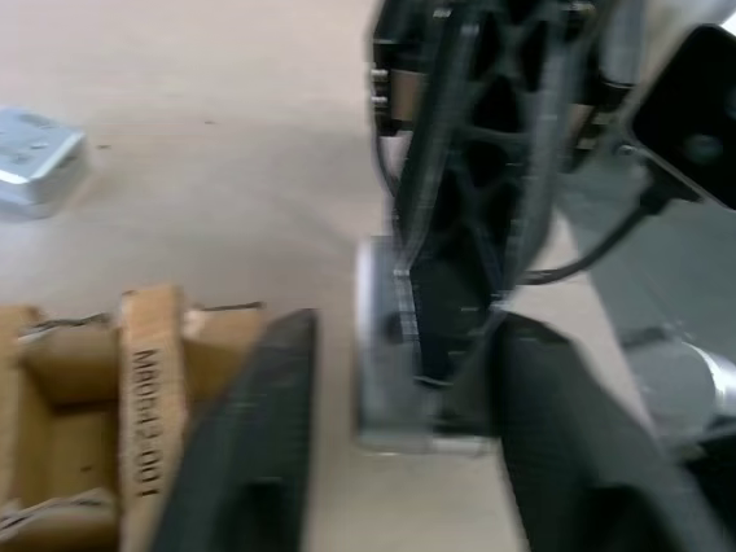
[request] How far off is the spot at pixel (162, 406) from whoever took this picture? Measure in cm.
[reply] 14.0cm
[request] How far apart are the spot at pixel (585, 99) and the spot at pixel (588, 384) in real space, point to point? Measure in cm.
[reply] 6.2cm
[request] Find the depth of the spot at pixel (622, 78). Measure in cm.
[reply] 10.2cm
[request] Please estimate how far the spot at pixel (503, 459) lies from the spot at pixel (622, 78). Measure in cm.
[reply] 7.7cm
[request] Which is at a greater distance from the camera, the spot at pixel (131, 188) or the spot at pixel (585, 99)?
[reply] the spot at pixel (131, 188)
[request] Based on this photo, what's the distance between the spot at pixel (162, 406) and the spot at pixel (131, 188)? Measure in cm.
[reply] 13.2cm
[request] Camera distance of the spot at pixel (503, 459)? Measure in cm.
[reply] 8.9cm
